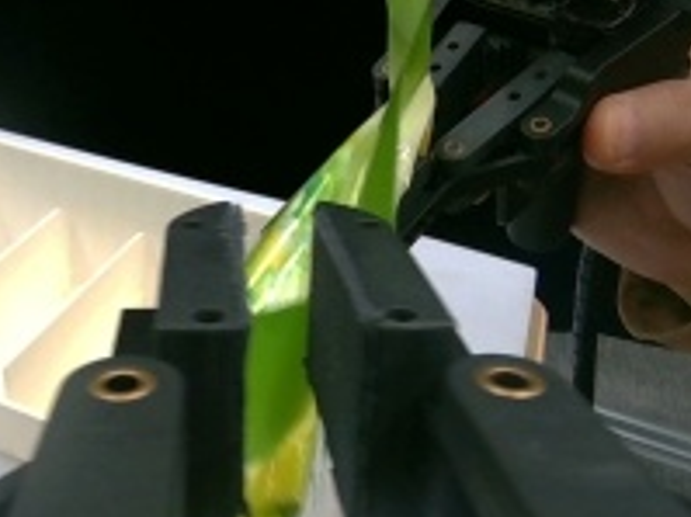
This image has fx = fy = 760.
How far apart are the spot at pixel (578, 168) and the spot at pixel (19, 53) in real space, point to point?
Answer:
approximately 1.145 meters
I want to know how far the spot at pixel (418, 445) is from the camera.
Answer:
approximately 0.084 meters
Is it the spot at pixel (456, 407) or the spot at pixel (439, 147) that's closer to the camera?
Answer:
the spot at pixel (456, 407)
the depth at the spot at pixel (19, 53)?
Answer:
approximately 1.190 meters
